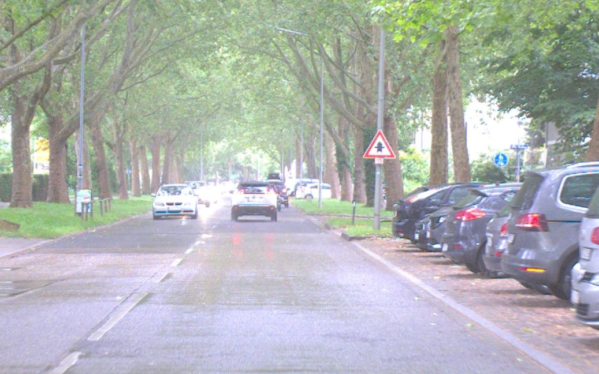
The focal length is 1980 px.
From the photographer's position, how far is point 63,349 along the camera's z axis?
18.5 m

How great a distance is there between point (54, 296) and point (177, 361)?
10.4 m

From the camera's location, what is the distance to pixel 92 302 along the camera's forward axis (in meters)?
25.8

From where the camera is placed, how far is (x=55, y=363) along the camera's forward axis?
17177 mm

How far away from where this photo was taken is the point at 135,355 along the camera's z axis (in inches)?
709

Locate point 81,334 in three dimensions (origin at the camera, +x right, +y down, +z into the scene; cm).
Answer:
(-223, 150, 2020)

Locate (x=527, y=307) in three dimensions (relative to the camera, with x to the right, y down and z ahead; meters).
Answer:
(2.87, 1.51, 24.94)

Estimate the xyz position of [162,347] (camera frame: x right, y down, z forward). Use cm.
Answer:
(-128, 149, 1848)

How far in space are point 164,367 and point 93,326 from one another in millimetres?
4663

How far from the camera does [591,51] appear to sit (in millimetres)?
62807

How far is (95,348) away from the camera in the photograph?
18.6 metres

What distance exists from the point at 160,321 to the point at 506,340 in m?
4.35

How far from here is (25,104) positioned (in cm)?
7949

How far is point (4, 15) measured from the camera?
2603 inches

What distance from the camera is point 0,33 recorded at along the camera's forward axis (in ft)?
216

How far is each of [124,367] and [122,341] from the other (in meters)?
3.02
